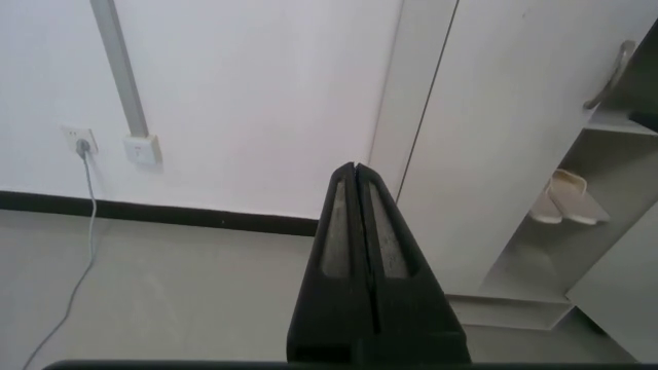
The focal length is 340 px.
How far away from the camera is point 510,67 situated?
0.497 meters

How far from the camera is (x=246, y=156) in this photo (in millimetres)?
948

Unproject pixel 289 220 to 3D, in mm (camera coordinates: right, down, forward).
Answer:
(-125, 100, 1080)

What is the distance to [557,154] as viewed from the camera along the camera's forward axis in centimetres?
59.5

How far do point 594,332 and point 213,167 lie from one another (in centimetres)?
126.9

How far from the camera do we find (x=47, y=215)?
41.10 inches

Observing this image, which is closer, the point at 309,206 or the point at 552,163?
the point at 552,163

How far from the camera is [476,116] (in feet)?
1.788

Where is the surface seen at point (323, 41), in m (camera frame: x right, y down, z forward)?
(-0.011, -0.342, 0.768)

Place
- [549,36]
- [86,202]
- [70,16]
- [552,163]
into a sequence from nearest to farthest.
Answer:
[549,36]
[552,163]
[70,16]
[86,202]

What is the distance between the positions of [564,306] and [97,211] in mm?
1431

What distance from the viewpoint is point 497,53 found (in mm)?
483

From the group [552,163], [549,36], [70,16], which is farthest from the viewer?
[70,16]

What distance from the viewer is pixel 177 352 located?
811 mm

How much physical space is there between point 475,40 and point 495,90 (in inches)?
3.59

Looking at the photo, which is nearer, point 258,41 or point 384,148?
point 384,148

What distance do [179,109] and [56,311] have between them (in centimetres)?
61.9

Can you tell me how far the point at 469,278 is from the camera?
0.825 metres

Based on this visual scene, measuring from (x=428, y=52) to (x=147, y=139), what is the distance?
0.749m

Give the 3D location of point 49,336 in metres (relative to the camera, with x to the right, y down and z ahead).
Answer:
(-0.689, 0.365, 0.813)

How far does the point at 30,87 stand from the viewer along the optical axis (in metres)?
0.824

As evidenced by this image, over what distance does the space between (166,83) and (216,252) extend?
0.505 m

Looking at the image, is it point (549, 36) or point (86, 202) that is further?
point (86, 202)
